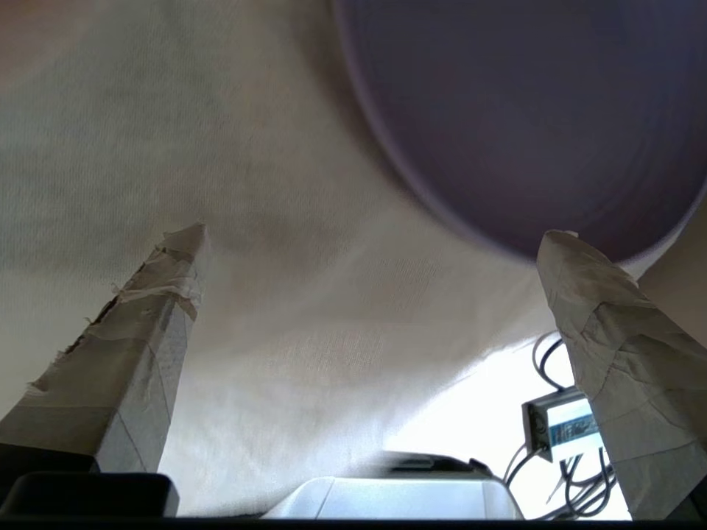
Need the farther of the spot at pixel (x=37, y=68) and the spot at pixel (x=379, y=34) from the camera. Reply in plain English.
Farther: the spot at pixel (x=379, y=34)

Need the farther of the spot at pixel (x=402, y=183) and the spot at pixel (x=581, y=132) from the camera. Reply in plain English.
Farther: the spot at pixel (x=581, y=132)

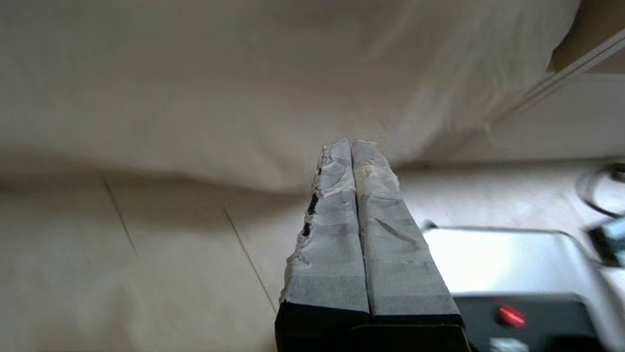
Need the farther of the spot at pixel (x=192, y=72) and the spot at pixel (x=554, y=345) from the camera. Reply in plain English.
Farther: the spot at pixel (x=554, y=345)

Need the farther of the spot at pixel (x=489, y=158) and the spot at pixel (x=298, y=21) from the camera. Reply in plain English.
Farther: the spot at pixel (x=489, y=158)

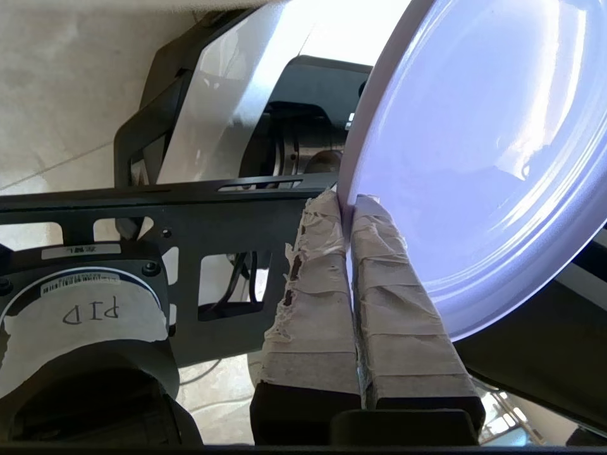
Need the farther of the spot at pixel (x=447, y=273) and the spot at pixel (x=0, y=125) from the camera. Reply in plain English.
Farther: the spot at pixel (x=0, y=125)

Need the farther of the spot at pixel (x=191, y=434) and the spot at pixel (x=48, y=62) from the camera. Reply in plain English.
Farther: the spot at pixel (x=48, y=62)

